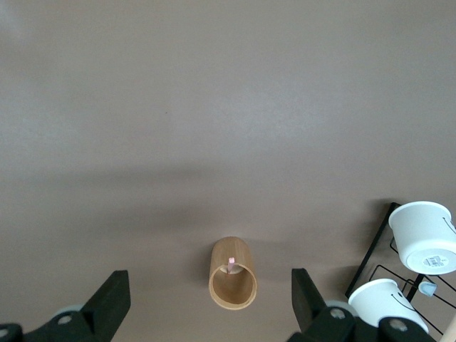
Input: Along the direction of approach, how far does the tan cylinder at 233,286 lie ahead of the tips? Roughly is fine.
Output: The tan cylinder at 233,286: 33 cm.
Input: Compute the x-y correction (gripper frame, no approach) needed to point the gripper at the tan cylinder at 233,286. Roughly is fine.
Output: Shift 2 cm right and 19 cm down.
